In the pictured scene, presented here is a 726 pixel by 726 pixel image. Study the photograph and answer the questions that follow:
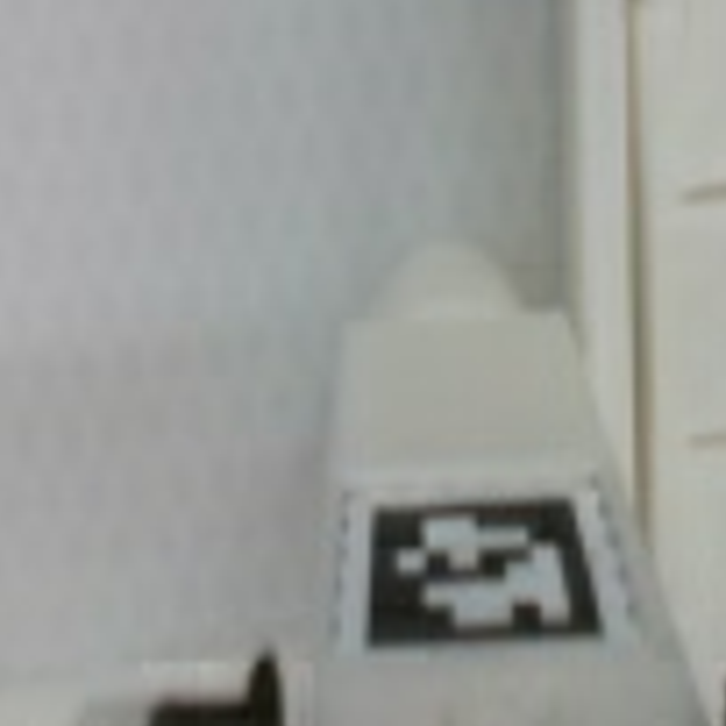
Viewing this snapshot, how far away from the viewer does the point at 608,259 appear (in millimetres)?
151

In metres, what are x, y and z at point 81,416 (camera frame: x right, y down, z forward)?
(-0.045, 0.005, 0.184)

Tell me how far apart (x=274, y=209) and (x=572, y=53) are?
5.0 centimetres

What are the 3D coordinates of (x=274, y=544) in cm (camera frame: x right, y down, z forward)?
(-1.4, 1.6, 18.5)

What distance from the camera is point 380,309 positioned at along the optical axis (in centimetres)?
17.7

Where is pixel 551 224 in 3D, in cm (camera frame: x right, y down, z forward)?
(3.0, -1.2, 17.5)

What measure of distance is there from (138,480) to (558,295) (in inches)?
2.73

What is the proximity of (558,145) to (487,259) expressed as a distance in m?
0.015

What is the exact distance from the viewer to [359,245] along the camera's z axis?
0.582 ft

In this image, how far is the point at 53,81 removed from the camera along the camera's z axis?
0.577 feet

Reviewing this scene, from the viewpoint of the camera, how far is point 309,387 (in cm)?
18.1

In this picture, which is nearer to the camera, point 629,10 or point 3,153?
point 629,10

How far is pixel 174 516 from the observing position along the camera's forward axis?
0.185 m

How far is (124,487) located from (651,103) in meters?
0.091

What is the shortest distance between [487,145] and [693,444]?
42 millimetres

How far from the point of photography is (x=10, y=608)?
189mm

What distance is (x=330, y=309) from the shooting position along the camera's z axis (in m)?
0.179

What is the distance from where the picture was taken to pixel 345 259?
0.583ft

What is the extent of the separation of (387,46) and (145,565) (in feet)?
0.202
